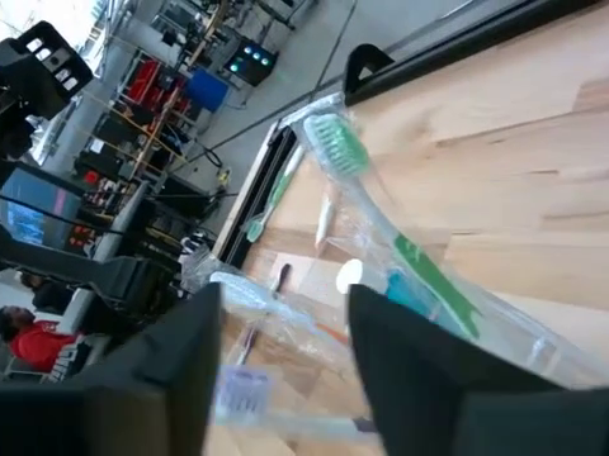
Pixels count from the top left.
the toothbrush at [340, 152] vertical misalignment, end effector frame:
1.0 in up
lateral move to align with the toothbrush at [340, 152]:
1.1 in to the right
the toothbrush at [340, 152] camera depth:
6.8 in
